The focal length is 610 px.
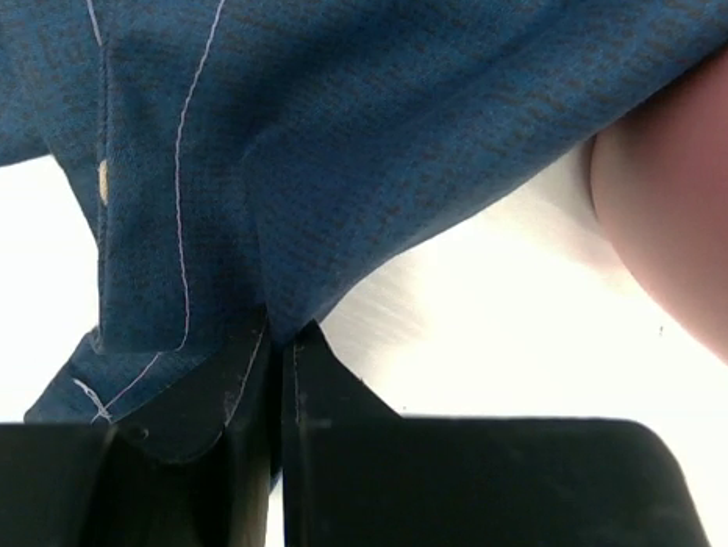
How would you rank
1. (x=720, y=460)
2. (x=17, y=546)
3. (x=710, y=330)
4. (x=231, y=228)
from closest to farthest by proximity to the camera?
(x=17, y=546), (x=710, y=330), (x=231, y=228), (x=720, y=460)

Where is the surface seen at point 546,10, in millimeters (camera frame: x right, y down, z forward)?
(39, -56, 131)

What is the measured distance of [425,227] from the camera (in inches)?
5.26

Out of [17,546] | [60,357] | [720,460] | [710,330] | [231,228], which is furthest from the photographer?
[720,460]

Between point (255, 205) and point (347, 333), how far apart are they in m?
0.048

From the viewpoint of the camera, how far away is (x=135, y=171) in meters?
0.139

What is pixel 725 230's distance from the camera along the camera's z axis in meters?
0.111

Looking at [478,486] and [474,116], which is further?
[474,116]

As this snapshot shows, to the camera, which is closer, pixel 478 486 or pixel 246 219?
pixel 478 486

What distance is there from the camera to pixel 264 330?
0.404ft

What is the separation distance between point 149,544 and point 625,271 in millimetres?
156

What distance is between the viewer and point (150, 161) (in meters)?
0.140

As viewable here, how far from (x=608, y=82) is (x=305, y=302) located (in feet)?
0.247

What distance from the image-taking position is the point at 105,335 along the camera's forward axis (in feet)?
0.469

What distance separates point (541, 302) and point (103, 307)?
0.114 metres

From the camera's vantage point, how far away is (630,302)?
0.174 m

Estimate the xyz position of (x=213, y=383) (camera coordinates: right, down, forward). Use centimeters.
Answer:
(-2.3, 1.7, 9.3)

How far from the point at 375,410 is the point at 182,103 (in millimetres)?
91

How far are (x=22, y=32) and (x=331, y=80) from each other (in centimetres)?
7.8

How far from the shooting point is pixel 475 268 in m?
0.168

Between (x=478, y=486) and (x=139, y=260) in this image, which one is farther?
(x=139, y=260)

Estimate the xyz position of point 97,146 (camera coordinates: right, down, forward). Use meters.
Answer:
(-0.065, -0.031, 0.142)

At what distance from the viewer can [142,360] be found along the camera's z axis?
149mm
